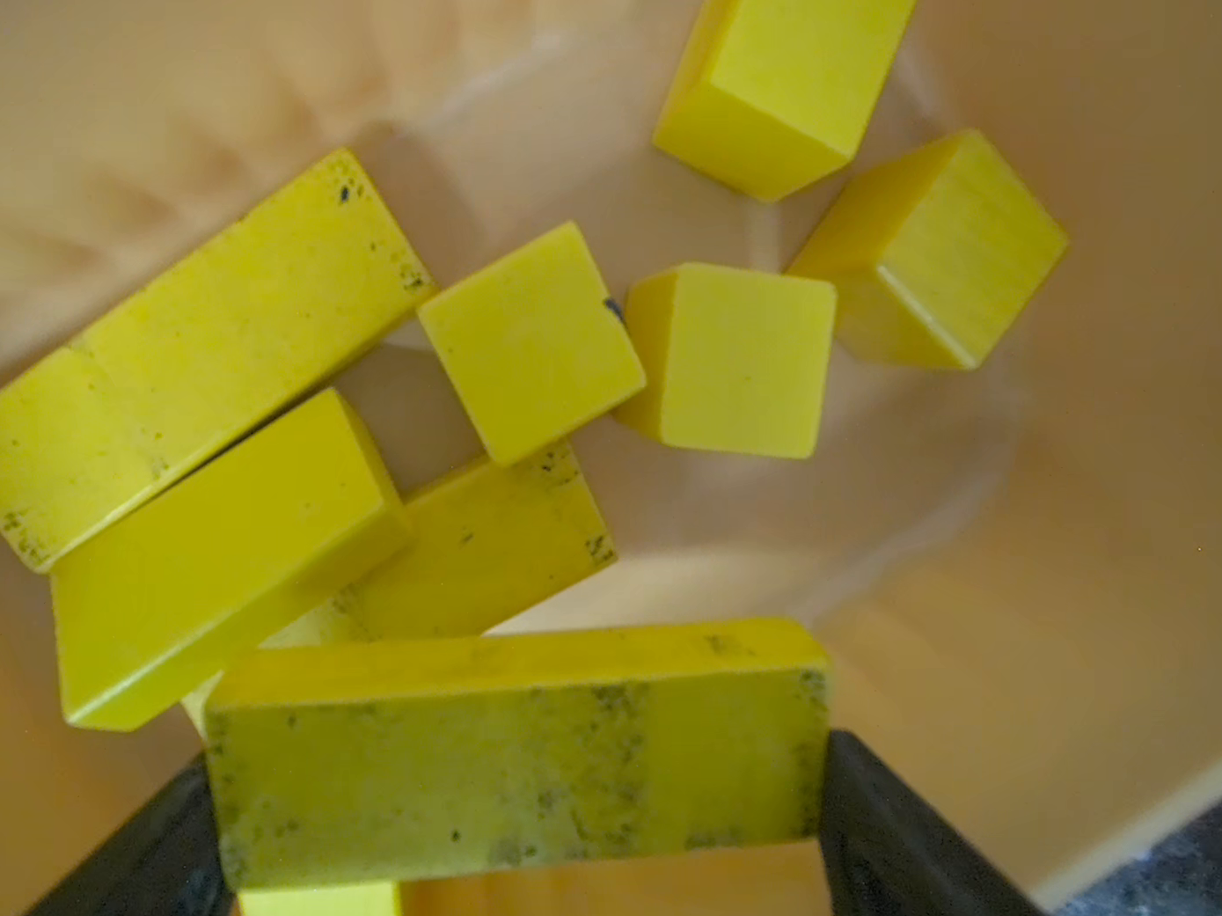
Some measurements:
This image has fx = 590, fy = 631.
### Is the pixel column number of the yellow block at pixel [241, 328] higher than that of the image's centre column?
No.

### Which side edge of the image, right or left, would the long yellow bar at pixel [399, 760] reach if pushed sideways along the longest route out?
Right.

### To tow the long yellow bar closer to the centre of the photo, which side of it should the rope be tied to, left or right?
Right.

